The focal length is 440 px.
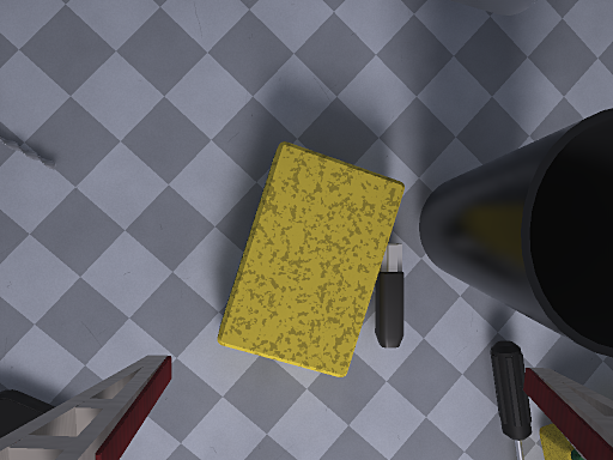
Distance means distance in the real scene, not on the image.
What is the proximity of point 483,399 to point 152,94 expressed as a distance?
249 mm

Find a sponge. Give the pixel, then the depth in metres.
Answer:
(310,261), 0.214 metres

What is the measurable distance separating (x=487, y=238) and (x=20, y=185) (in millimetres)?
216

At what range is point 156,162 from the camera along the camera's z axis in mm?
226

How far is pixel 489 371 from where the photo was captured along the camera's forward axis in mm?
256

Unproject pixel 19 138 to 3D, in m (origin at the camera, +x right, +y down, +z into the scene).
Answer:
(-0.141, -0.045, 0.217)

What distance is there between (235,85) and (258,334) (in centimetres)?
12.8

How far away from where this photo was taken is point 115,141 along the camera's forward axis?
8.79 inches

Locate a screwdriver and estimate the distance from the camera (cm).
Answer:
[511,392], 24.1 cm

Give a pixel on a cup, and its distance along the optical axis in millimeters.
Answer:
(563, 230), 217 millimeters

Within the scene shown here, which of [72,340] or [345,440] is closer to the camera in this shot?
[72,340]

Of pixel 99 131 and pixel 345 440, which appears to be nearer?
pixel 99 131

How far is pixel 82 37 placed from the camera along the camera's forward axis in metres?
0.220

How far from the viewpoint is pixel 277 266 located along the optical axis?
0.212 meters

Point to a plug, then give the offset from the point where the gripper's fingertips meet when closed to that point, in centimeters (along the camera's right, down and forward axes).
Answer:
(389, 298), offset (3.4, 0.1, 12.3)

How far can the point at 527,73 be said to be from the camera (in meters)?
0.254

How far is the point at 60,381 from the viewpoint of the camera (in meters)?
0.222

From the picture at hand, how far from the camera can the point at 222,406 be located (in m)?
0.234

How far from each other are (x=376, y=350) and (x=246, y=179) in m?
0.118

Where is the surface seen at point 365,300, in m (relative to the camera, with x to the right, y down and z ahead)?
(0.029, 0.035, 0.219)
